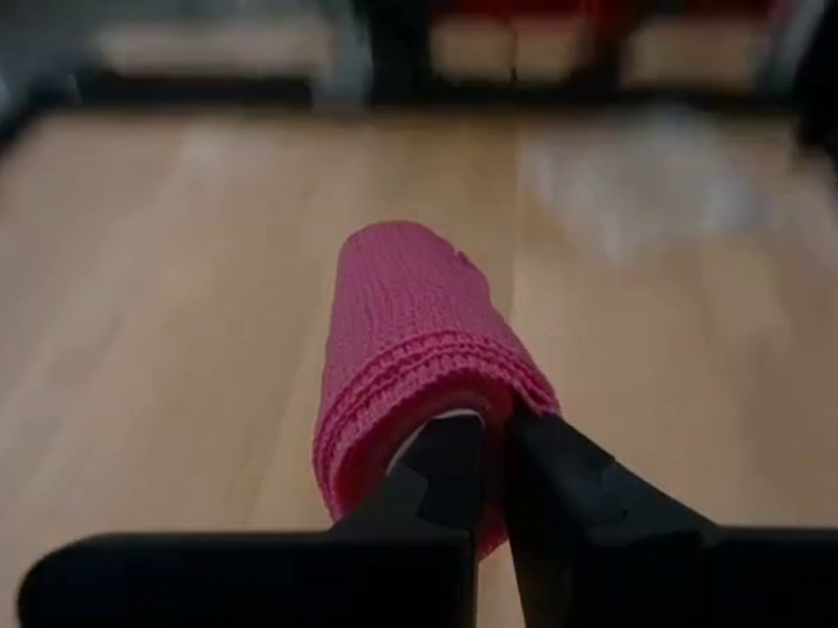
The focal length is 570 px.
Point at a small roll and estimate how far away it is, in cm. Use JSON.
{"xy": [426, 356], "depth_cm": 9.7}
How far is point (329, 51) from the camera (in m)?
0.603
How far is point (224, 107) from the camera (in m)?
0.552
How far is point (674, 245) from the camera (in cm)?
41.2
